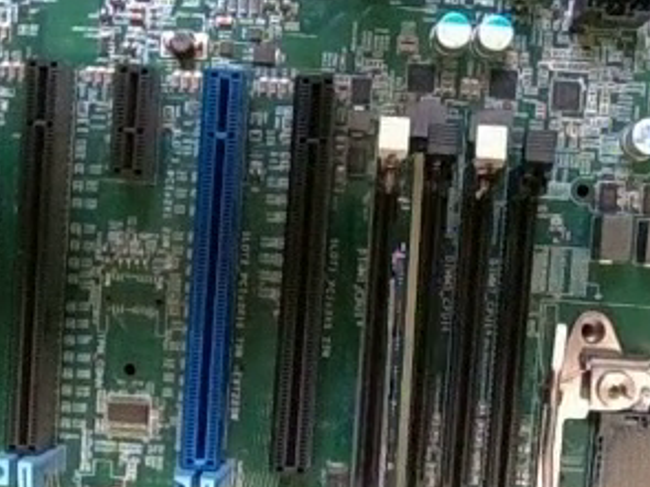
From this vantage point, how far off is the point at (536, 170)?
19 centimeters, roughly.

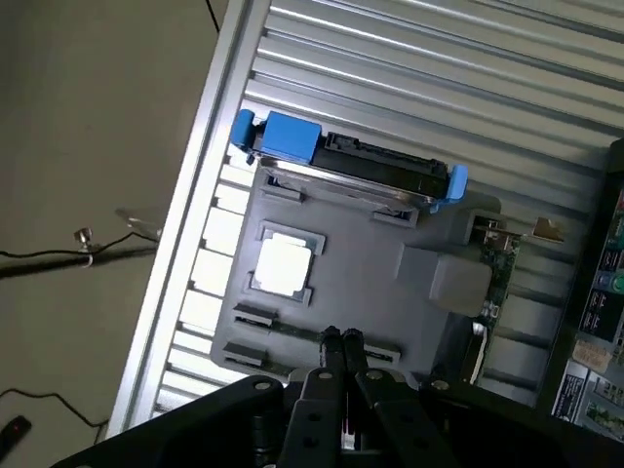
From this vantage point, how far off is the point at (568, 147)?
33 centimeters, roughly.

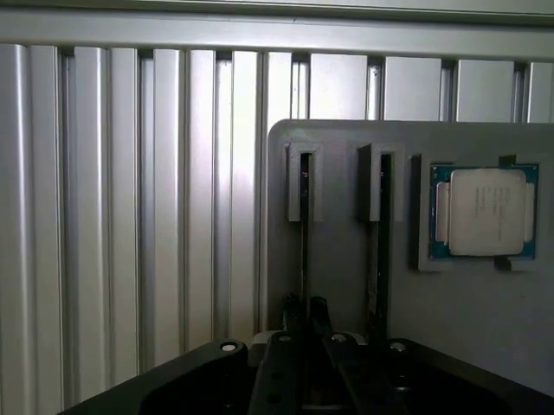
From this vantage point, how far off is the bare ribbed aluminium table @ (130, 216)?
18 centimeters, roughly.

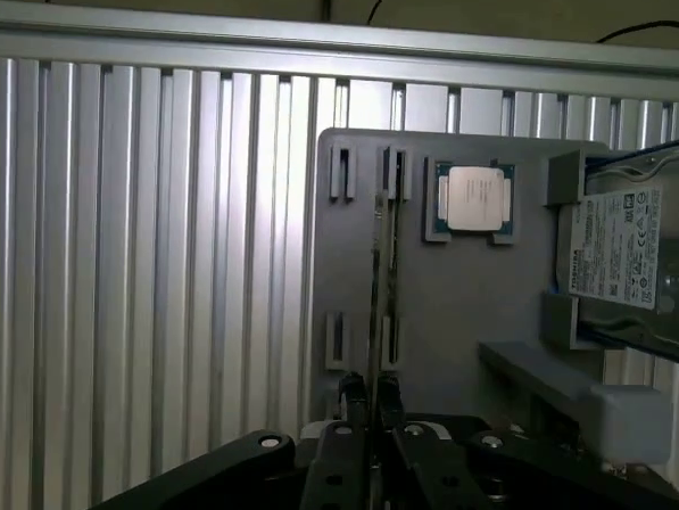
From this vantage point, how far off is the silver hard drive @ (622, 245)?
24 centimeters, roughly.

